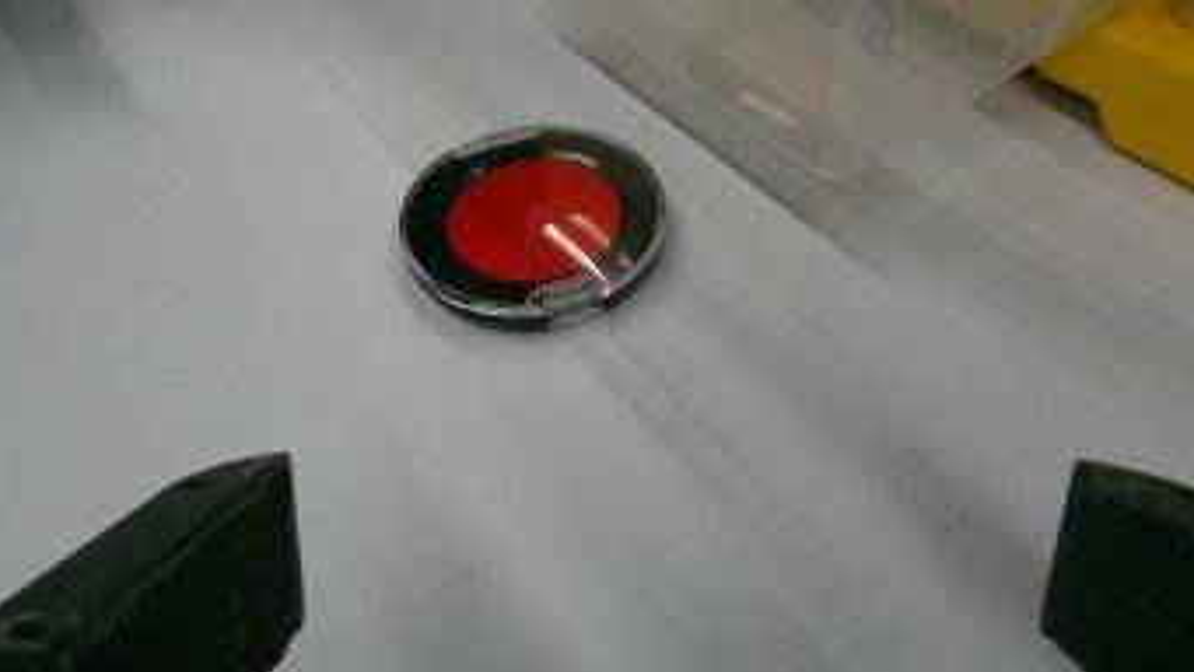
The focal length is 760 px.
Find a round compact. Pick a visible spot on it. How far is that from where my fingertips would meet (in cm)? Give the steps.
Where the fingertips would meet: pixel (654, 463), depth ≈ 11.2 cm
Round compact: pixel (530, 218), depth ≈ 17.8 cm
Forward = object depth - fingertip depth = 17.8 - 11.2 = 6.6 cm
Right of the fingertips ≈ -2.4 cm
Down from the fingertips ≈ -5.3 cm
Distance = √(forward² + right² + down²) = √(6.6² + (-2.4)² + (-5.3)²) = 8.8 cm
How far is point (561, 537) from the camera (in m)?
0.142
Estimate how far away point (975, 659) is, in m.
0.127
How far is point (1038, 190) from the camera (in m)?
0.186
